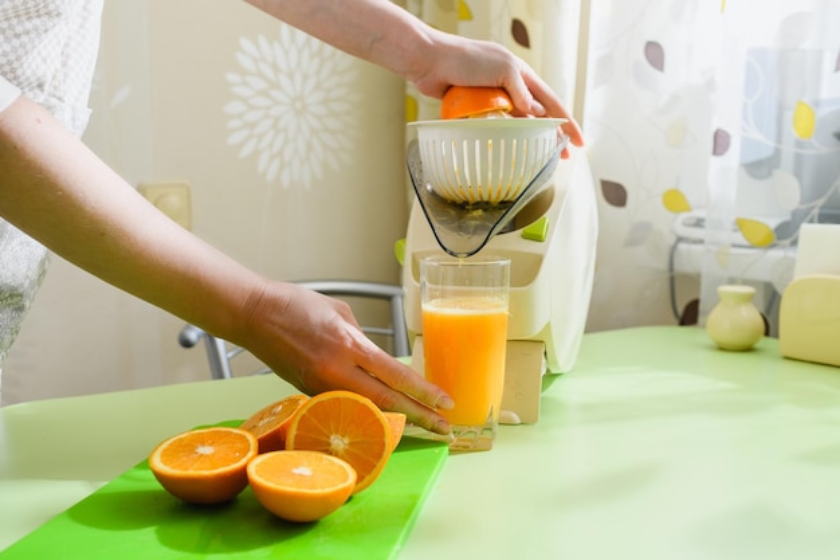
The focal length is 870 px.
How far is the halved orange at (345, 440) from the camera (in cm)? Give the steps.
Edge pixels: (300, 407), (386, 462)
Actual span ~ 9.2 cm
Span in pixels = sqrt((386 - 300)**2 + (462 - 407)**2) = 102 px
Depth = focal length * actual span / span in pixels = 870 * 9.2 / 102 = 78.5 cm
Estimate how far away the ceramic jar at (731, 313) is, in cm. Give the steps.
Edge pixels: (735, 284), (735, 351)
Actual span ~ 10.1 cm
Span in pixels = 351 - 284 = 67 px
Depth = focal length * actual span / span in pixels = 870 * 10.1 / 67 = 131.1 cm
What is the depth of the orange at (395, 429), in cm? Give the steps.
Edge pixels: (383, 412), (392, 452)
Actual span ~ 4.0 cm
Span in pixels = sqrt((392 - 383)**2 + (452 - 412)**2) = 41 px
Depth = focal length * actual span / span in pixels = 870 * 4.0 / 41 = 84.9 cm
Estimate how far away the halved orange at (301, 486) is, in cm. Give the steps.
Edge pixels: (248, 482), (356, 482)
Actual span ~ 8.6 cm
Span in pixels = 356 - 248 = 108 px
Depth = focal length * actual span / span in pixels = 870 * 8.6 / 108 = 69.3 cm
